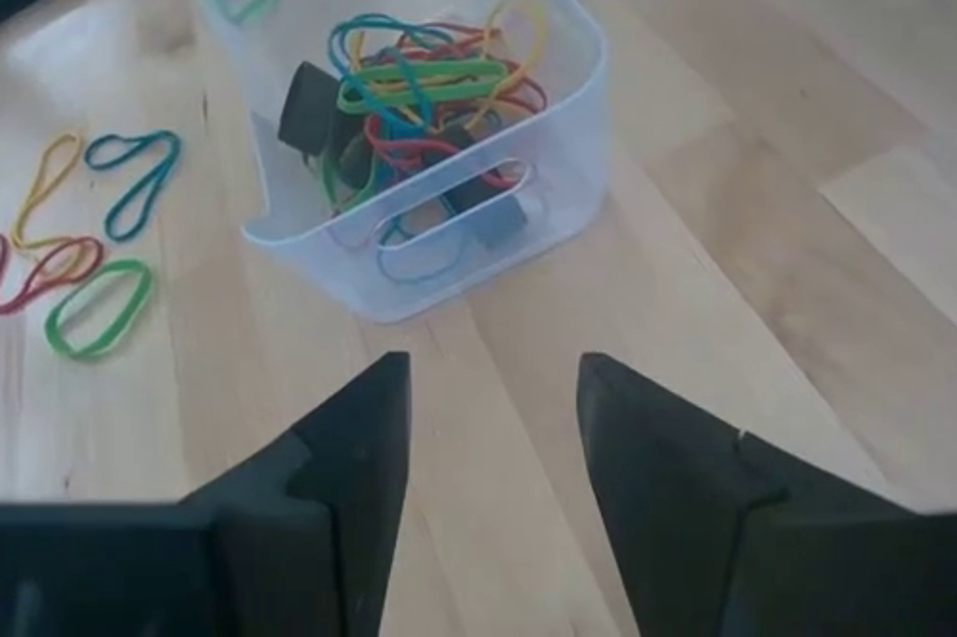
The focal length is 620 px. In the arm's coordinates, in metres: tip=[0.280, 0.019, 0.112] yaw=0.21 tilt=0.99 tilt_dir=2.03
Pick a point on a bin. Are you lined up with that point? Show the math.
Bin: pixel (433, 140)
Spot straight below the gripper: (594, 536)
Error right in the image ≈ -0.043 m
Error up in the image ≈ 0.160 m
Image right, in the arm's axes = (cos(yaw), sin(yaw)) = (cos(0.21), sin(0.21)) = (0.978, 0.208)
Image up, in the arm's axes = (-sin(yaw), cos(yaw)) = (-0.208, 0.978)
Move = error right × image right + error up × image up = -0.043 × (0.978, 0.208) + 0.160 × (-0.208, 0.978) = (-0.075, 0.148) m
Goal = tip + move = (0.280, 0.019) + (-0.075, 0.148) = (0.205, 0.167) m
Distance to move = √((-0.075)² + 0.148²) = 0.166 m
Lined up (within 0.02 m)? 0.166 ≥ 0.02, so no
